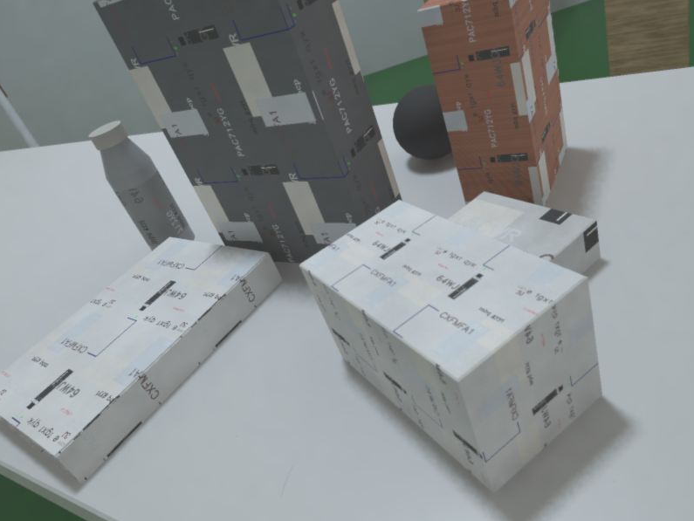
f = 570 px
Determine whether the box seen at column 461, row 334 is positioned farther from the camera than the bottle seen at column 140, row 187. Write 1 for yes and 0 for no.
0
Determine whether point column 344, row 469 is positioned farther from the camera than the ball seen at column 422, row 124. Write 1 for yes and 0 for no.
0
Determine whether the book seen at column 129, row 350 is positioned farther from the camera than point column 560, row 44. Write 1 for yes and 0 for no.
0
Determine whether point column 513, row 341 is positioned farther from the camera than point column 436, row 488. Write 1 for yes and 0 for no.
0
